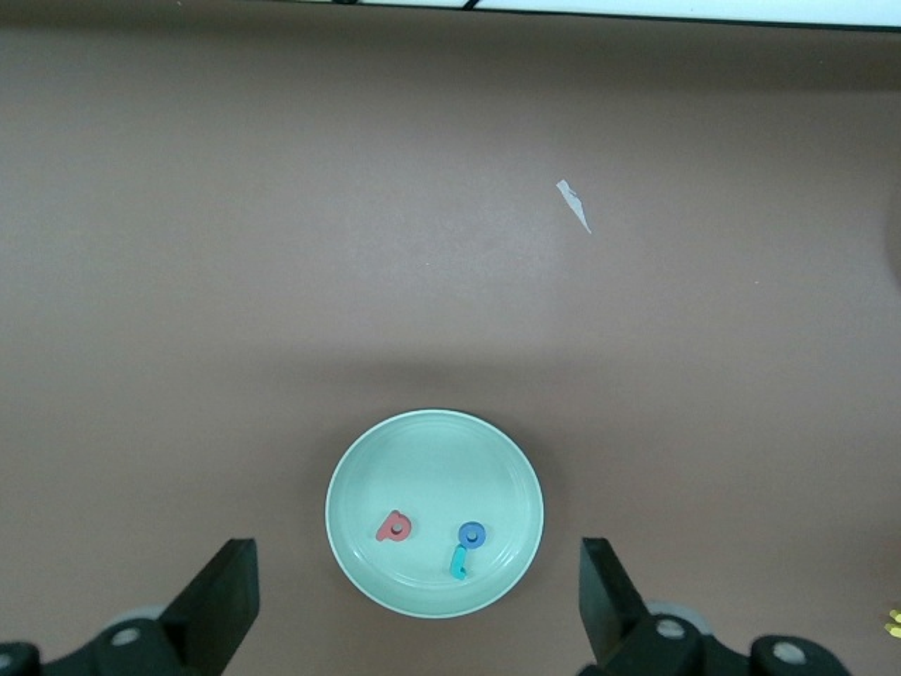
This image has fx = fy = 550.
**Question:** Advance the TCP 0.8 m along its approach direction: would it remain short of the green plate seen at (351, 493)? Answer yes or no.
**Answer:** No.

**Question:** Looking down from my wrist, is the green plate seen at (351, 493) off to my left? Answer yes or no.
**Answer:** Yes.

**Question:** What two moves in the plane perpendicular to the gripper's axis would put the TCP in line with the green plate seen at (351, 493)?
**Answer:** 0.086 m to the left, 0.106 m down.

